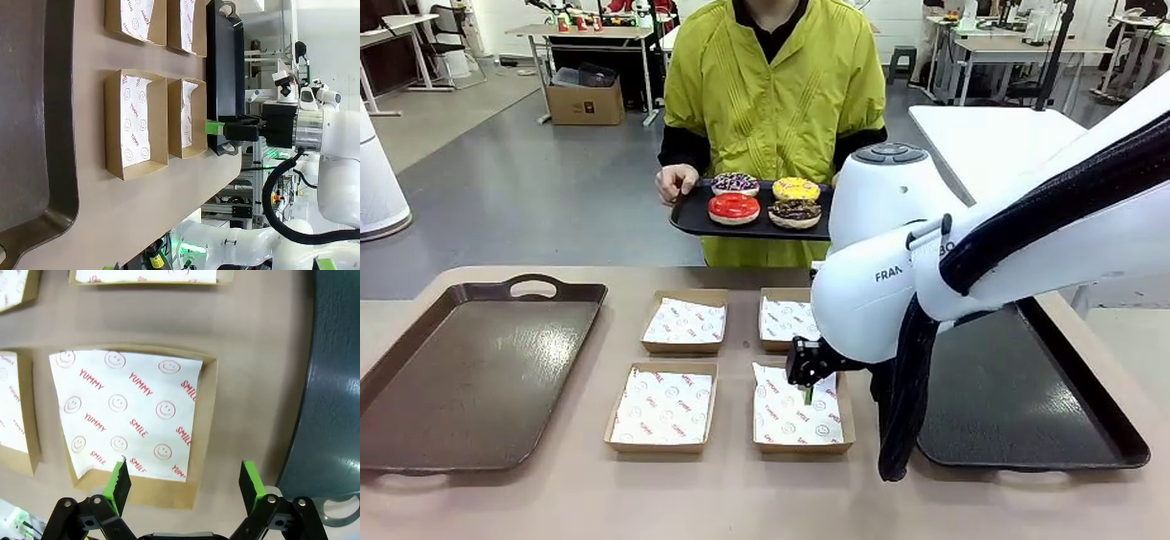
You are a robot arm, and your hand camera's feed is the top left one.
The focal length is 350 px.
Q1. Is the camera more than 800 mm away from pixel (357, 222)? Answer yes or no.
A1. No.

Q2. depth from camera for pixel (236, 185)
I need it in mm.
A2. About 2574 mm.

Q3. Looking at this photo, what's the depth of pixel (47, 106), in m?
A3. About 0.344 m.

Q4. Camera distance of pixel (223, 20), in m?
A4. About 0.900 m.

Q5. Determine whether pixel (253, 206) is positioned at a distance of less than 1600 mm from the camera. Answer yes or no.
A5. No.

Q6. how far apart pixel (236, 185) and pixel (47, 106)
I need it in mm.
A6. About 2337 mm.

